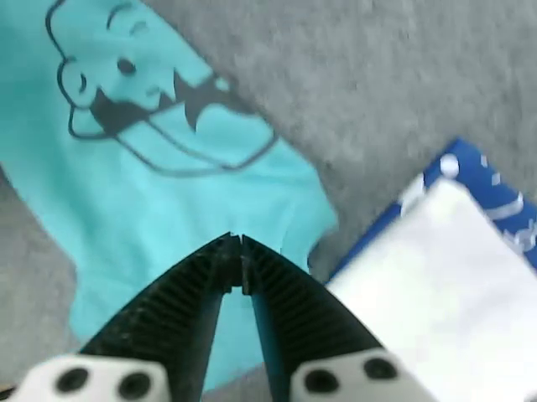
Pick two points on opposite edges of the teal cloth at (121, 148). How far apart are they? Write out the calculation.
Physical span ≈ 14.0 cm
Endpoints: (18, 193), (236, 99)
Span in the image = √((236 - 18)² + (193 - 99)²) = 237 px
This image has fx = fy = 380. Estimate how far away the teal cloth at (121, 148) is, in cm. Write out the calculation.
Depth = focal length × physical span / span in the image = 380 × 14.0 / 237 = 22.4 cm
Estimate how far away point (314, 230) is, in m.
0.251
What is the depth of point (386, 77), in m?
0.230
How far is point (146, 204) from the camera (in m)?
0.236
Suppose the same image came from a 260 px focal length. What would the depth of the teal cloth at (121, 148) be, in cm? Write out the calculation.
Depth = focal length × physical span / span in the image = 260 × 14.0 / 237 = 15.4 cm
